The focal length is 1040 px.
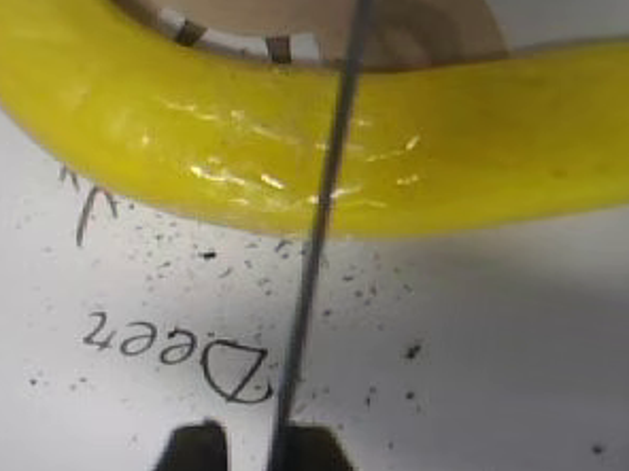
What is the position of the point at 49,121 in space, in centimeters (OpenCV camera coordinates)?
(-5.4, -2.3, 20.9)

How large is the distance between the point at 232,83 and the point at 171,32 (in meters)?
0.040

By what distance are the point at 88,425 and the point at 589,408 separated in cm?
11.4

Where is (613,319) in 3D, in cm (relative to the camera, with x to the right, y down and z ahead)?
(6.6, 1.9, 23.7)

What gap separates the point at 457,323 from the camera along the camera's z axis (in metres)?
0.238

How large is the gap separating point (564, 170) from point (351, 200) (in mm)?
41

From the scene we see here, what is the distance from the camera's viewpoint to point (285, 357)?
239 millimetres

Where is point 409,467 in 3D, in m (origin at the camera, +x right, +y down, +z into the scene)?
(0.021, 0.053, 0.240)

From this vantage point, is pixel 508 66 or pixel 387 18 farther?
pixel 387 18

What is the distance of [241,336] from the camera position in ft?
0.786

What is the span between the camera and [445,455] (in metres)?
0.239

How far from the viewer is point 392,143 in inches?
7.98

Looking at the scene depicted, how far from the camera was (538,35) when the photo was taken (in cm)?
23.6

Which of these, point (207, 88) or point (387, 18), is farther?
point (387, 18)

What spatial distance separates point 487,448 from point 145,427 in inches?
3.08

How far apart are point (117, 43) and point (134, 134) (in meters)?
0.019

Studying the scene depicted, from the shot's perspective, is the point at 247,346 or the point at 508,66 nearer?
the point at 508,66

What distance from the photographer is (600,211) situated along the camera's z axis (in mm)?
236

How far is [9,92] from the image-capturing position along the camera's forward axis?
8.26 inches

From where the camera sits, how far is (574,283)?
23.7 cm

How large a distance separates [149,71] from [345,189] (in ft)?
0.149
